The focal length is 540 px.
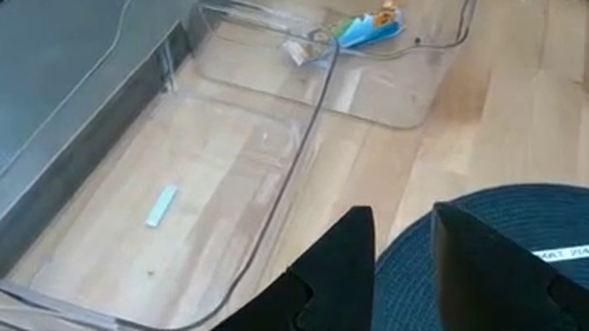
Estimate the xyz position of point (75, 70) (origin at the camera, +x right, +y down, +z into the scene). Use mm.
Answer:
(-699, -307, 1770)

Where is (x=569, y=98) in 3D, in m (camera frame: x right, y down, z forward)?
(0.281, -0.068, 0.526)

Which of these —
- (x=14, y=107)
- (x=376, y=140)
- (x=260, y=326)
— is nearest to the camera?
(x=260, y=326)

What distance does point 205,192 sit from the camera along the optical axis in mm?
442

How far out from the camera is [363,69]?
1.763 ft

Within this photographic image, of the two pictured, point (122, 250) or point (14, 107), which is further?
point (14, 107)

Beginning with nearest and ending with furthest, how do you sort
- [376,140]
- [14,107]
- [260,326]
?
[260,326], [376,140], [14,107]

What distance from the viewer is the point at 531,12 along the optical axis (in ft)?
2.009

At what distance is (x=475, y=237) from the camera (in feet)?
0.283

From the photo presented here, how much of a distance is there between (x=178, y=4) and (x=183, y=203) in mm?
208

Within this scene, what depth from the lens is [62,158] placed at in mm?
430

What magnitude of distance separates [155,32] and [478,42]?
1.113 feet

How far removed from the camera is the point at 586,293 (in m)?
0.066

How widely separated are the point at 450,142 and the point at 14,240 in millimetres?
358

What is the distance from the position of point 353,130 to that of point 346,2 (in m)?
0.194

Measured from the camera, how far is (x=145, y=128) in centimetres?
48.0

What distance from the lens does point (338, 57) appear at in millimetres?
543

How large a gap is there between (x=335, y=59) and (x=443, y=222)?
44.2 centimetres

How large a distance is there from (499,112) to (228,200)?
0.900ft

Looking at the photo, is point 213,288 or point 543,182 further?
point 543,182

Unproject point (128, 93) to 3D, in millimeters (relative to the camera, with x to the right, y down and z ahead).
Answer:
(-143, -63, 480)

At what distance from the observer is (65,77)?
1753 millimetres

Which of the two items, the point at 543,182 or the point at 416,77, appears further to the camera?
the point at 416,77
